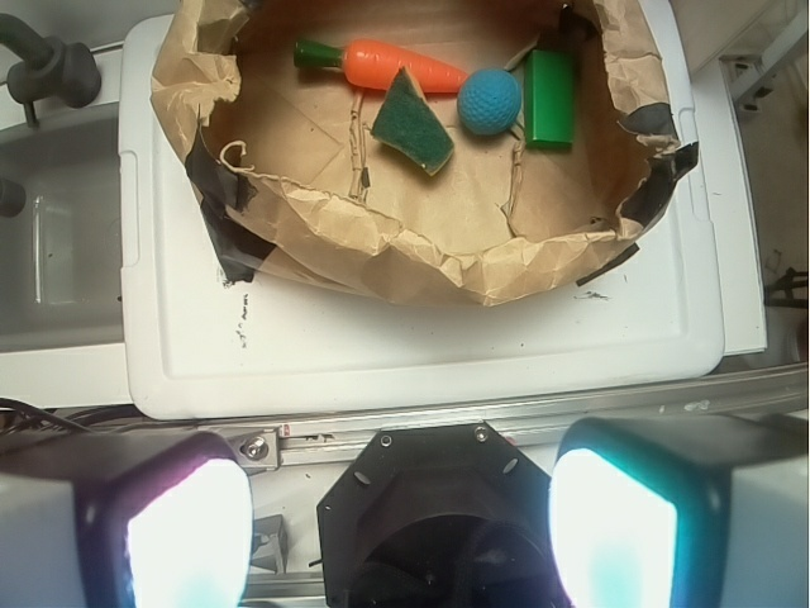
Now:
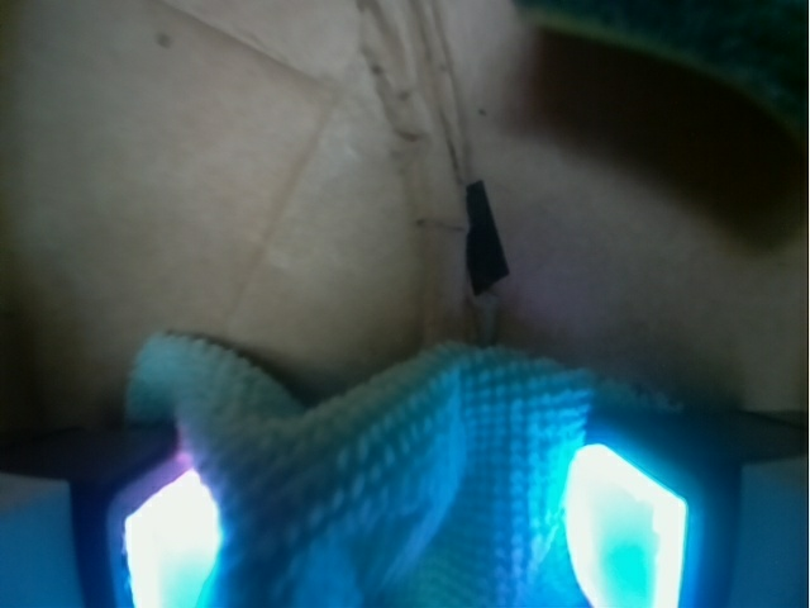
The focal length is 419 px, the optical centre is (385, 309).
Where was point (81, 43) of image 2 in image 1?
[288, 123]
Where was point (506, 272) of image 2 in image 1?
[369, 187]
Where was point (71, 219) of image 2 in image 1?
[271, 158]
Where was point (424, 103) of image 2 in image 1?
[358, 152]
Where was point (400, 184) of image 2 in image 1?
[351, 165]
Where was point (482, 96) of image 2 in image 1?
[369, 154]
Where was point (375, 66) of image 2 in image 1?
[350, 144]
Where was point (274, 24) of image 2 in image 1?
[333, 133]
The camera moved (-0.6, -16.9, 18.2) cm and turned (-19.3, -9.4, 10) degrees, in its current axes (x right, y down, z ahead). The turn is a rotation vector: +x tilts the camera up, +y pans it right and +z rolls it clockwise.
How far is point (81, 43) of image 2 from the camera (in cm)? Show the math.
In image 1: (288, 123)
Lens distortion: too large to triangulate
Estimated depth: about 5.9 cm
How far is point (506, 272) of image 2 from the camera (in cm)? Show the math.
In image 1: (369, 187)
Lens distortion: small
Without the rotation = (369, 187) rotated by (19.3, 9.4, -10) degrees = (403, 9)
Disparity in y = 9 - 272 = -263 px
Pixels from centre = 9 - 309 = -300 px
Depth = (focal length * move down - pixels from centre * move ahead) / disparity = (419 * (-16.9) - (-300) * 18.2) / (-263) = (-7081.1 - (-5460)) / (-263) = -1621.1 / (-263) = 6.2 cm
